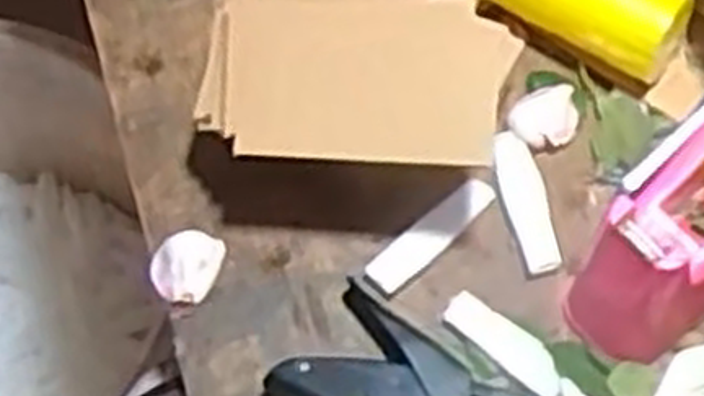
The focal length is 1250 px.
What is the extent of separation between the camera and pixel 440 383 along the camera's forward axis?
67.2 centimetres

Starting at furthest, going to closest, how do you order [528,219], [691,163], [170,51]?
[170,51]
[528,219]
[691,163]

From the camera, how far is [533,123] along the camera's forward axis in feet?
2.46

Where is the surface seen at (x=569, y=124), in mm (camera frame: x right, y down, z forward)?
(133, -45, 754)

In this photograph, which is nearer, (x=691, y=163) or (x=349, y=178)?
(x=691, y=163)

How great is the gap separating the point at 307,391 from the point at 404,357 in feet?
0.18

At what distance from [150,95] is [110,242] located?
2.564ft

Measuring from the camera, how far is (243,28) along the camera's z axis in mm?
724

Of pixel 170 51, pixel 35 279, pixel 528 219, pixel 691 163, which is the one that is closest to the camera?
pixel 691 163

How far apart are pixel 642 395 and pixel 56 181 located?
1.04 meters

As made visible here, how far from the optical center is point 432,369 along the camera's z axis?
0.68m

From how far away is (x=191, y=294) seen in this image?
726mm

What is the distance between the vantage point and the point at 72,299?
4.921 feet

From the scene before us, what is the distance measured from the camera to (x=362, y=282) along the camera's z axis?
72.0cm

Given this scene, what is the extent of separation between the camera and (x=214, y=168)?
765mm

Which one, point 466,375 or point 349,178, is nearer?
point 466,375

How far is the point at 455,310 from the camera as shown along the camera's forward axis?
2.299ft

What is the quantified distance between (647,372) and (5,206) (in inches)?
41.33

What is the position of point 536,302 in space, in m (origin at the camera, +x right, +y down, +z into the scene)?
(0.106, 0.060, 0.710)

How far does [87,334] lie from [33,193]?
200 mm

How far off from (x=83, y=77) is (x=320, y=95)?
0.74 m

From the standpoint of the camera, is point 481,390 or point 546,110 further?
point 546,110

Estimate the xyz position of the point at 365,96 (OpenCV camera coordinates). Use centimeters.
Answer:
(0.8, -5.5, 68.3)
